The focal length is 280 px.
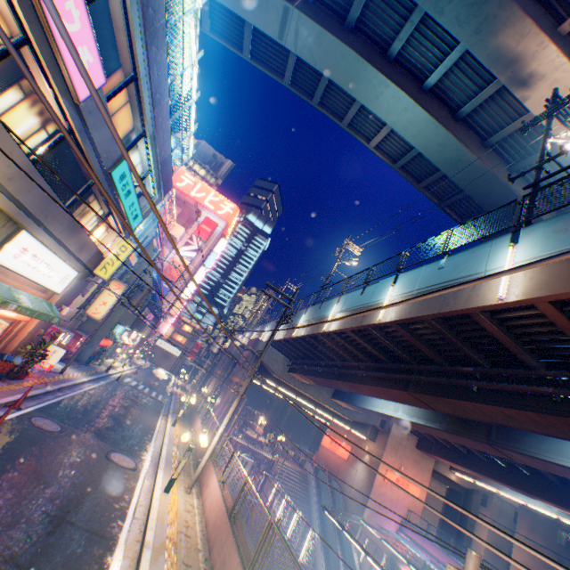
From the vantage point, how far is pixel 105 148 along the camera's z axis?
402 inches

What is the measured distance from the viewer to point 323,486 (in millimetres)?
30547

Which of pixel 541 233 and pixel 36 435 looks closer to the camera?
pixel 541 233

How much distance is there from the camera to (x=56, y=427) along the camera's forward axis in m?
11.2

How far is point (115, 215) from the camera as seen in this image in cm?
1386

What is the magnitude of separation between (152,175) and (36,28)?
30.2ft

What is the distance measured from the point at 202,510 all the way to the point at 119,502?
3.17 metres

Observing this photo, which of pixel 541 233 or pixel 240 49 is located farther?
pixel 240 49

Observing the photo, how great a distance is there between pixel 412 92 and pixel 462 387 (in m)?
16.9

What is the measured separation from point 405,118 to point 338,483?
3592cm

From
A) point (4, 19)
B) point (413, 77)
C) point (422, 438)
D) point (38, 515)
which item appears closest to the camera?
point (4, 19)

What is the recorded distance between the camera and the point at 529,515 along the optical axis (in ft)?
119

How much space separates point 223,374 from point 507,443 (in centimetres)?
3313

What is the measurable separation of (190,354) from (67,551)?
224 feet

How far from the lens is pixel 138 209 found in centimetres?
1546

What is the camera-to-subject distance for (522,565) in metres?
2.47

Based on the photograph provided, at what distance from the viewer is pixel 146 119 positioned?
37.7ft

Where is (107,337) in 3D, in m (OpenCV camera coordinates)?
(-16.00, 4.69, 25.67)

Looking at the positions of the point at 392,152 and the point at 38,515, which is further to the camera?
the point at 392,152

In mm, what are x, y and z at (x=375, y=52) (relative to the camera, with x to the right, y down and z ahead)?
(5407, -13930, 17047)

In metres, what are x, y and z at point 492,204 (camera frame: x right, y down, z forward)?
(14.63, -5.70, 20.14)

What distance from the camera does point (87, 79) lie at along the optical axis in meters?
1.48

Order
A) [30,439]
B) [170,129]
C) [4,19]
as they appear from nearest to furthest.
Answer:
[4,19] < [30,439] < [170,129]
